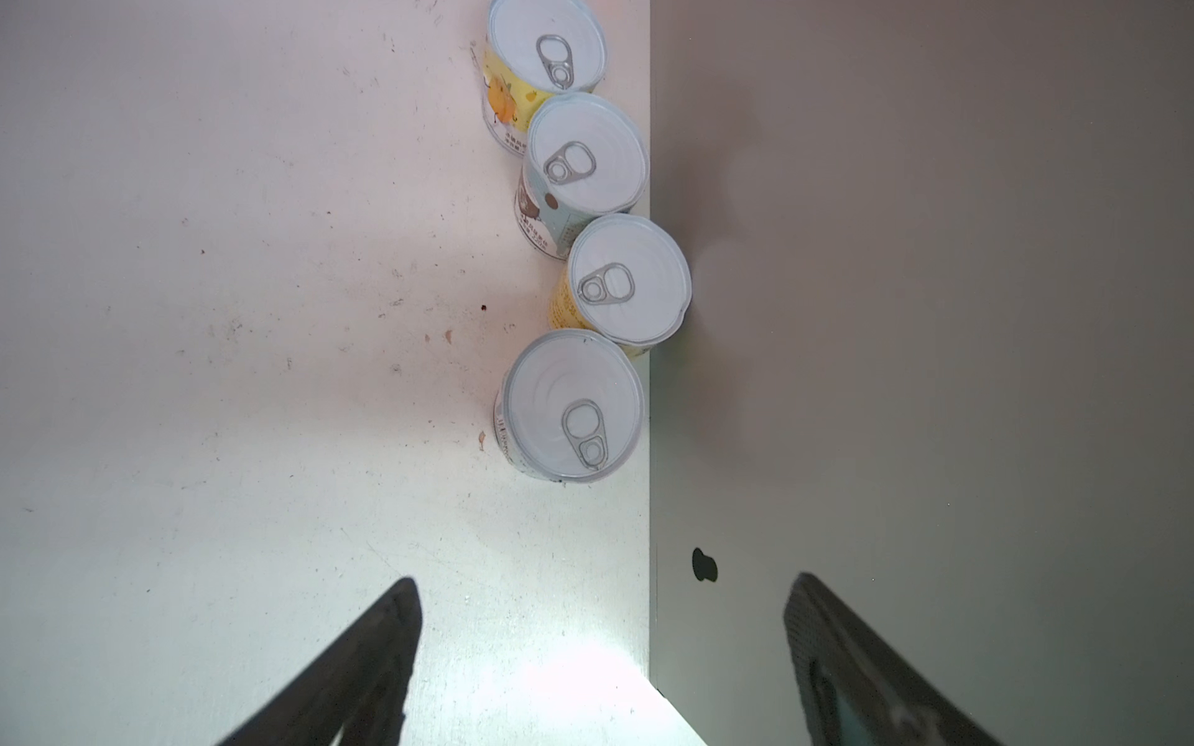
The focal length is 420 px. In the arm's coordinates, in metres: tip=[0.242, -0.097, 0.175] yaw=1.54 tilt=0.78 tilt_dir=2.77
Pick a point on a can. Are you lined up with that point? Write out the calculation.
Can: pixel (569, 395)
Going straight down, the gripper lands at: (507, 532)
Offset right in the picture ≈ 0.021 m
Offset up in the picture ≈ 0.067 m
Picture right, in the arm's axes = (cos(yaw), sin(yaw)) = (cos(1.54), sin(1.54)) = (0.031, 1.000)
Picture up, in the arm's axes = (-sin(yaw), cos(yaw)) = (-1.000, 0.031)
Move = offset right · picture right + offset up · picture up = 0.021 · (0.031, 1.000) + 0.067 · (-1.000, 0.031) = (-0.066, 0.023) m
New position = tip + move = (0.242, -0.097) + (-0.066, 0.023) = (0.176, -0.074) m
Distance to move = √((-0.066)² + 0.023²) = 0.070 m
Lined up (within 0.02 m)? 0.070 ≥ 0.02, so no
